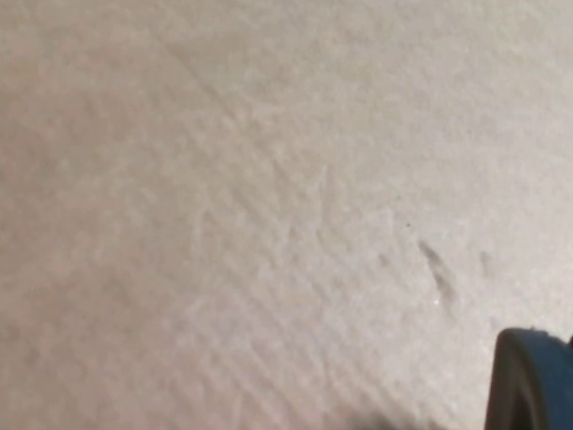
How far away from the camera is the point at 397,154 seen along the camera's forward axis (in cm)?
14.5

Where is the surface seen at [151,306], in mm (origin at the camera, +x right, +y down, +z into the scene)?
(-17, 11, 101)

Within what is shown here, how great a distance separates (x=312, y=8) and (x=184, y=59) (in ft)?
0.122

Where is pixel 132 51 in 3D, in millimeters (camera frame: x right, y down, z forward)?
(-24, -25, 125)

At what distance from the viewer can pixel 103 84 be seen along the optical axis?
118mm

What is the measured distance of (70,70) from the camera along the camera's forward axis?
0.116m

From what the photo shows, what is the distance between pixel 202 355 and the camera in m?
0.100

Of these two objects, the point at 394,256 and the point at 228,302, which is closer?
the point at 228,302

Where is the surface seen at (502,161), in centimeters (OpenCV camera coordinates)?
(4.1, -1.0, 16.0)

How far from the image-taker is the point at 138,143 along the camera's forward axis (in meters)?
0.115

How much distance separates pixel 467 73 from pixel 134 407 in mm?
110

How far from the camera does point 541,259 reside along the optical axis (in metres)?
0.149

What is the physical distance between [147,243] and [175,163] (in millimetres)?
15

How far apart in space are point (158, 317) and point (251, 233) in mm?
22

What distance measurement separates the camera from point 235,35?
14.0cm

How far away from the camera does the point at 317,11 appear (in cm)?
15.8

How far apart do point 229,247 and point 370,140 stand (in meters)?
0.041

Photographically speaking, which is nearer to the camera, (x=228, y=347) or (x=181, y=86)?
(x=228, y=347)

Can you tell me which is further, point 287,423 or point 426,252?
point 426,252

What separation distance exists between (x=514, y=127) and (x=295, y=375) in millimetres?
87

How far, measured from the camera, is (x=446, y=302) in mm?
129
